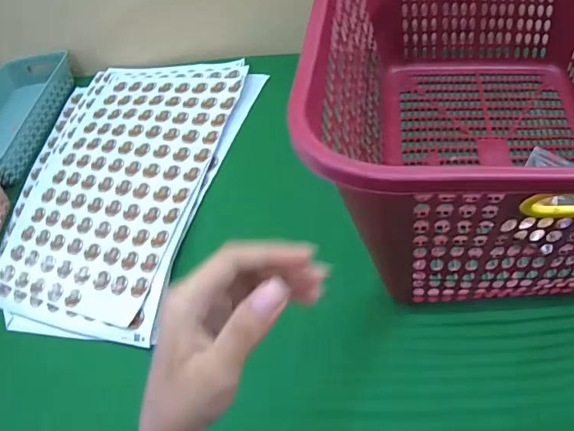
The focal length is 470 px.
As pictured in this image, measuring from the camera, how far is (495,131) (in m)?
0.661

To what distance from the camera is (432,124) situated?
2.287 ft

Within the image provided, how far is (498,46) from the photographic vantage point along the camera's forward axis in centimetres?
72.7

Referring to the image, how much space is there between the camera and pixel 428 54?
76.6cm

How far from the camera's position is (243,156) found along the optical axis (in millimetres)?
733

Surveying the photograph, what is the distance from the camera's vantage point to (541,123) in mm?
657

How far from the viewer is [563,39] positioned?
2.160ft

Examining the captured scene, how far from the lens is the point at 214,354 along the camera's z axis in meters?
0.204

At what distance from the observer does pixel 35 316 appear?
639mm
